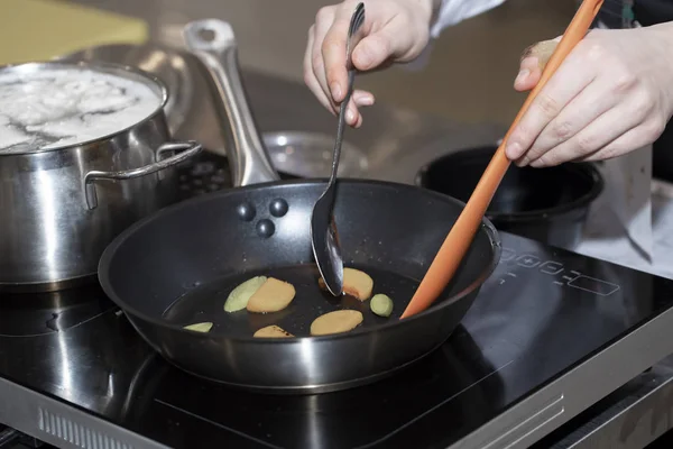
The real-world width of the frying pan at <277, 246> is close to 0.27 m.
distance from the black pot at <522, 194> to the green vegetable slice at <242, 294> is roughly 0.39 m
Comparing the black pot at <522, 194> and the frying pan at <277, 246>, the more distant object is the black pot.
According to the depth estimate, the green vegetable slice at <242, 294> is 1.14 m from the camera.
